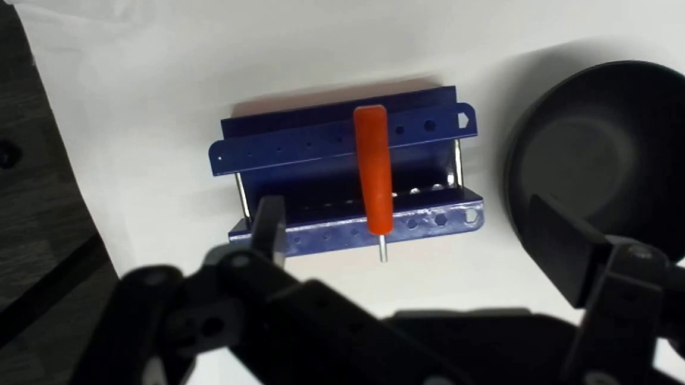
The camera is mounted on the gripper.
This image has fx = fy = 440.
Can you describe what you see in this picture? A screwdriver-like tool with an orange-red handle lies across a blue metal rack on a white surface, with a black bowl to the right and dark gripper parts in the foreground.
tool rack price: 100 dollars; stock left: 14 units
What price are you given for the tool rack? The tool rack's price is 100 dollars.
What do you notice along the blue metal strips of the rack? The blue strips have a row of holes in them.
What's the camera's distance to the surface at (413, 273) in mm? 394 mm
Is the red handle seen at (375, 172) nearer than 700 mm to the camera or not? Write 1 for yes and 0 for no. 1
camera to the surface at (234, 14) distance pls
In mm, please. 369 mm
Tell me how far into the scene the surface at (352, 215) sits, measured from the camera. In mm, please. 336 mm
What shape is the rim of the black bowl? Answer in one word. Round
